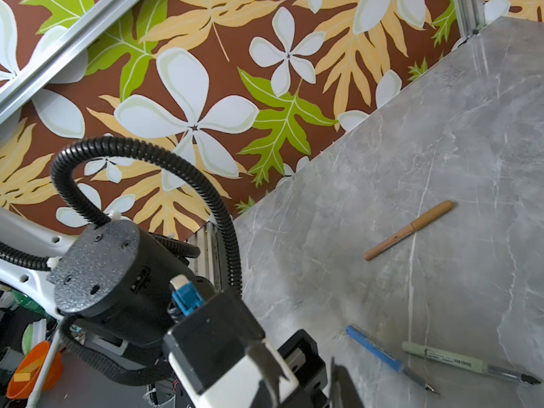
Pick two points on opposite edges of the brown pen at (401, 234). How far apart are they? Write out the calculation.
Physical size ≈ 13.8 cm
Endpoints: (365, 259), (451, 201)
Size in the image = √((451 − 365)² + (259 − 201)²) = 104 px
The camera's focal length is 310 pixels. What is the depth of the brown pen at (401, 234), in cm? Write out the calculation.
Distance from the camera = focal length × physical size ÷ size in the image = 310 × 13.8 ÷ 104 = 41.1 cm
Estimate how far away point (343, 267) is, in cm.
46.4
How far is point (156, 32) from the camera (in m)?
0.525
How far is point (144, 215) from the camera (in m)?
0.697
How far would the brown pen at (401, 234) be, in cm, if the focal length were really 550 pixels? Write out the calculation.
Distance from the camera = focal length × physical size ÷ size in the image = 550 × 13.8 ÷ 104 = 73.0 cm
